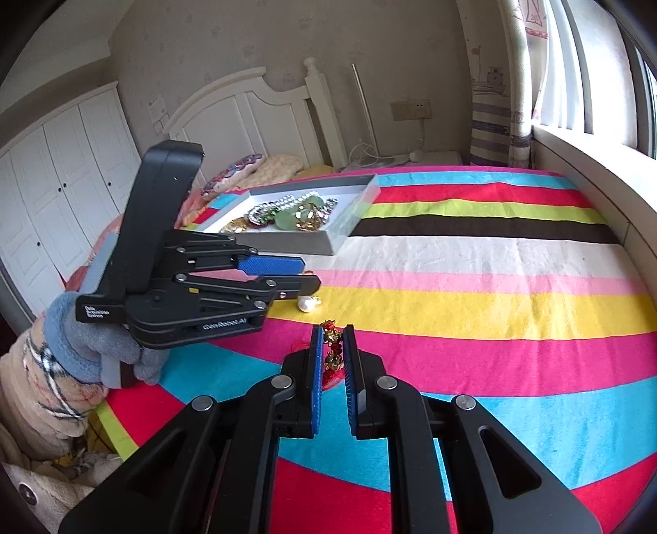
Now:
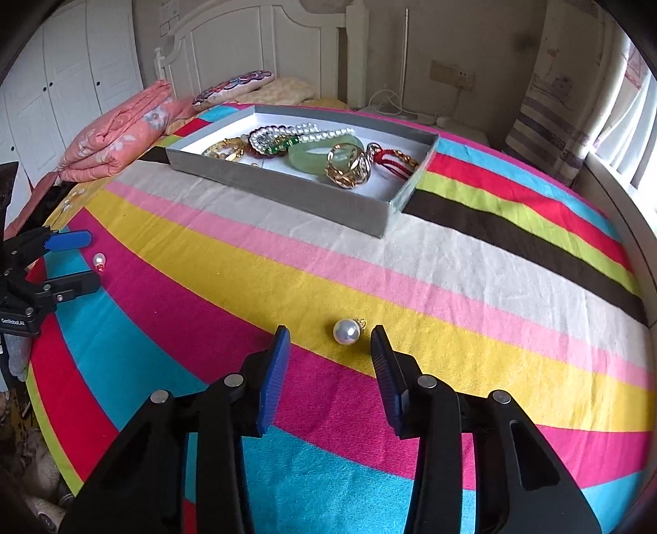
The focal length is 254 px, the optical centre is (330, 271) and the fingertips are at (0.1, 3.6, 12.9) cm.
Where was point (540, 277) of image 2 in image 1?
[461, 243]
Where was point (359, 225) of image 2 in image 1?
[318, 251]
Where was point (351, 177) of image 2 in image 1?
[313, 224]
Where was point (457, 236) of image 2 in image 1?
[387, 238]
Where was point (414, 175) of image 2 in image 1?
[350, 207]
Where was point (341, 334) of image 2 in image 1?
[303, 306]
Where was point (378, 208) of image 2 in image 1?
[323, 236]
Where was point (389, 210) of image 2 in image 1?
[329, 235]
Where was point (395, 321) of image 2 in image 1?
[338, 295]
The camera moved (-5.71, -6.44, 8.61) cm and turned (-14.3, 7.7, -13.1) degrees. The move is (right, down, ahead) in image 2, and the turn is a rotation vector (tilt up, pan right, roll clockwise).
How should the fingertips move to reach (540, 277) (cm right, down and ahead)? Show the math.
Match in image 1: (461, 243)
Lens distortion: too large to triangulate
Depth ≈ 15.1 cm
Right of the camera ≈ 16.7 cm
Down from the camera ≈ 0.5 cm
Offset = (right, down, depth) − fingertips = (16.7, 0.5, 15.1) − (0.1, 3.6, 12.9) = (16.6, -3.1, 2.2) cm
Between the fingers? no
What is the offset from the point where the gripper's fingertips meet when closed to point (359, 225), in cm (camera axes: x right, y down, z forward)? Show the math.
Match in image 1: (318, 251)
Lens distortion: small
Corrected for the turn = (318, 251) rotated by (14.3, -7.7, 13.1) degrees = (295, 178)
Parallax in x = 295 − 359 = -64 px
Pixels from centre = 295 − 330 = -35 px
Depth = (focal length × move right − pixels from centre × move ahead) / parallax = (254 × (-5.71) − (-35) × 8.61) / (-64) = (-1450.34 − (-301.35)) / (-64) = -1148.99 / (-64) = 18.0 cm
Right of the camera = (x − centre x) × depth / focal length = (359 − 330) × 18.0 / 254 = 2.1 cm
Down from the camera = (y − centre y) × depth / focal length = (225 − 271) × 18.0 / 254 = -3.3 cm
Offset = (right, down, depth) − fingertips = (2.1, -3.3, 18.0) − (0.1, 3.6, 12.9) = (2.0, -6.9, 5.1) cm
Between the fingers? no
